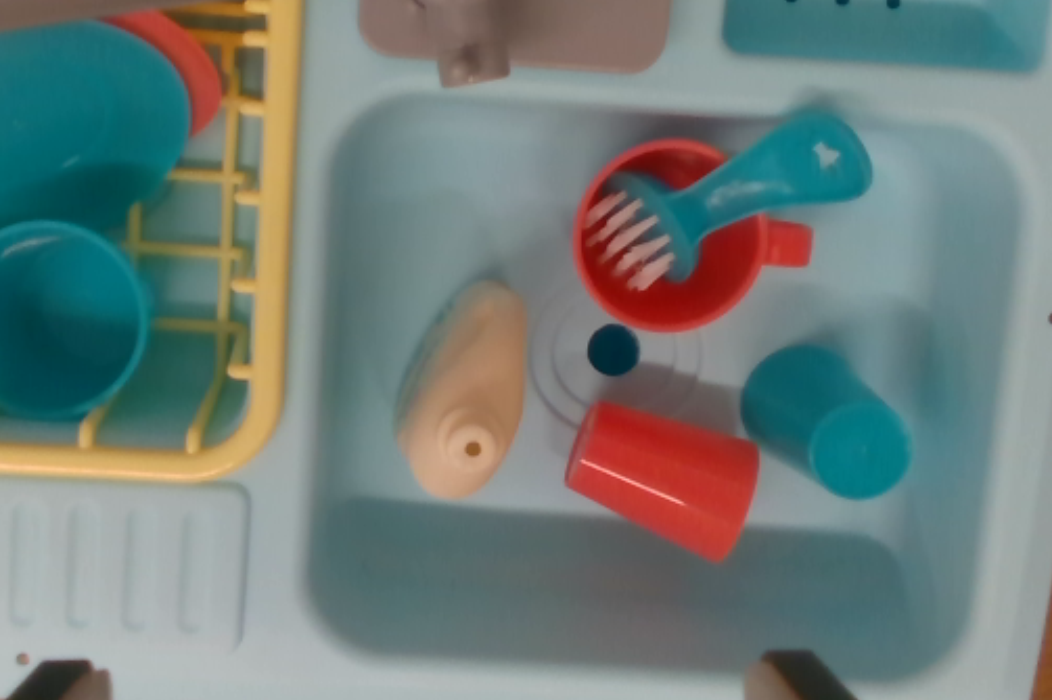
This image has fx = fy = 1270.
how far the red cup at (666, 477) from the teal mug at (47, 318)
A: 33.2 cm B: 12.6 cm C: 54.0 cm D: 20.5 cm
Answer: D: 20.5 cm
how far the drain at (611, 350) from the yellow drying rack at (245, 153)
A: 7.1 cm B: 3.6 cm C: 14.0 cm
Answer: C: 14.0 cm
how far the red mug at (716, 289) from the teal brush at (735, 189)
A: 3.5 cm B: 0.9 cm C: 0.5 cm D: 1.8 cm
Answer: A: 3.5 cm
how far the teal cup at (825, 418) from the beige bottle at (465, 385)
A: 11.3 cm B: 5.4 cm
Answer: A: 11.3 cm
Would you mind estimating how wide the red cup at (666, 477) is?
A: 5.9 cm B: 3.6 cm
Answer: B: 3.6 cm
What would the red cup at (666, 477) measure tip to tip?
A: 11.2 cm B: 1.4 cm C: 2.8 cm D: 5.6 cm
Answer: D: 5.6 cm
